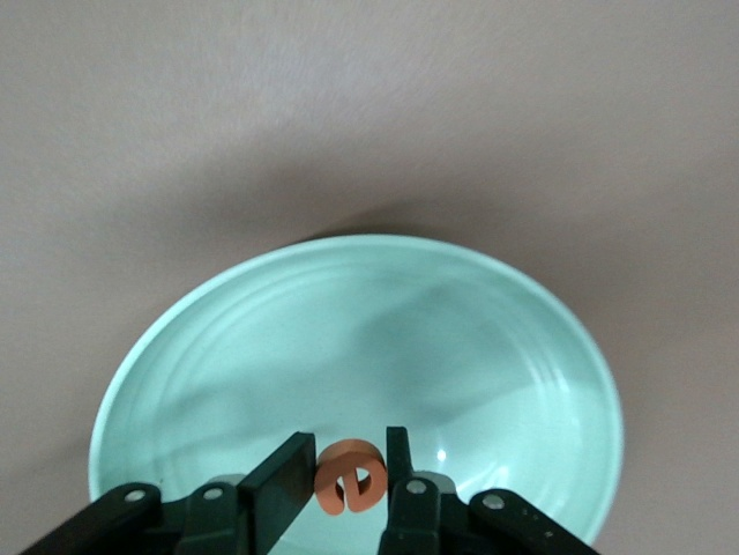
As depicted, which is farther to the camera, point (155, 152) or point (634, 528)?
point (634, 528)

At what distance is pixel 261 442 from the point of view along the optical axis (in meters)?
0.181

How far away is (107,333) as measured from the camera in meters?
0.167

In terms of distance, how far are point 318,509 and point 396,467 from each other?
0.082m

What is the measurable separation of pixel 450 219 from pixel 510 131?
0.038 meters

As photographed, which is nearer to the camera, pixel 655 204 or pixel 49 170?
pixel 49 170

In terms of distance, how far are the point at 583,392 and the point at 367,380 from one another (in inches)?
3.27

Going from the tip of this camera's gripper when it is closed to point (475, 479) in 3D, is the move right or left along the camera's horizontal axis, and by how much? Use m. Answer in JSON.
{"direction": "right", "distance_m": 0.055}

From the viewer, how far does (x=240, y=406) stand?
0.175 m

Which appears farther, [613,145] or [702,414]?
[702,414]

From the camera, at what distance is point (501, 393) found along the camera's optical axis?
18.3 cm

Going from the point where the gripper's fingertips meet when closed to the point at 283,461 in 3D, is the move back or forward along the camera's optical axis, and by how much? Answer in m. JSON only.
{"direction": "back", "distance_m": 0.031}

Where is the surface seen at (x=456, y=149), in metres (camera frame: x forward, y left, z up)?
(0.162, -0.030, 0.048)

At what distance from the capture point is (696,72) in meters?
0.163

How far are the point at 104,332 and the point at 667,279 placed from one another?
0.226 meters

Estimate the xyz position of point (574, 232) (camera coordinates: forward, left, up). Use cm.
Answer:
(17.6, -7.9, 2.0)

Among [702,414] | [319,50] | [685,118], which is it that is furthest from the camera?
[702,414]

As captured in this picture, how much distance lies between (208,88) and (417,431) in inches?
5.96

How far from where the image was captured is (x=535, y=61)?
0.156 m

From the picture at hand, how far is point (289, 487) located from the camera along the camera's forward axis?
0.132 m

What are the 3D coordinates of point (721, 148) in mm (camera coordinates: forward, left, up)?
(173, -135, 52)

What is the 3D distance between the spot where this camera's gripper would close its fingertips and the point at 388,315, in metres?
0.053

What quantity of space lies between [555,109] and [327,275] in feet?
0.336

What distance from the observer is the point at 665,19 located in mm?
157

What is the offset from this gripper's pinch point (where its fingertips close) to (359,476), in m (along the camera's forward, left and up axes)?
(0.001, -0.005, -0.010)

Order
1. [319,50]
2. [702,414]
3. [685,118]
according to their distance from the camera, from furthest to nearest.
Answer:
1. [702,414]
2. [685,118]
3. [319,50]

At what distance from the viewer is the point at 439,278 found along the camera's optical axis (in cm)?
16.0
